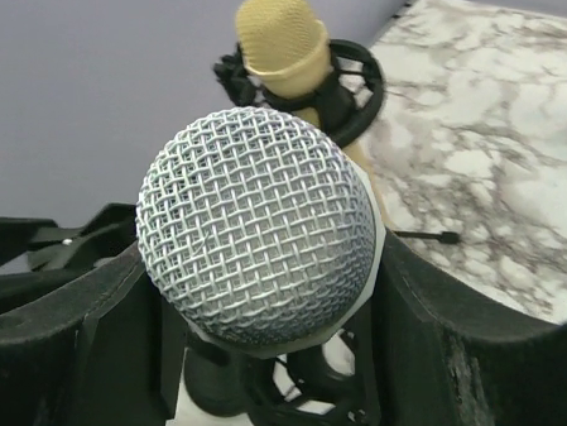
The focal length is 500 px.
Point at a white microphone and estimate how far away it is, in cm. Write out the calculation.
Location: (260, 230)
Opposite edges: (178, 311), (338, 150)
Size in the image = sqrt((338 - 178)^2 + (311 - 150)^2) = 227 px
Physical size ≈ 4.5 cm
Depth = focal length * physical size / size in the image = 500 * 4.5 / 227 = 9.9 cm
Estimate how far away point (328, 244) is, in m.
0.096
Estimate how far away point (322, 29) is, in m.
0.276
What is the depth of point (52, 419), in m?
0.066
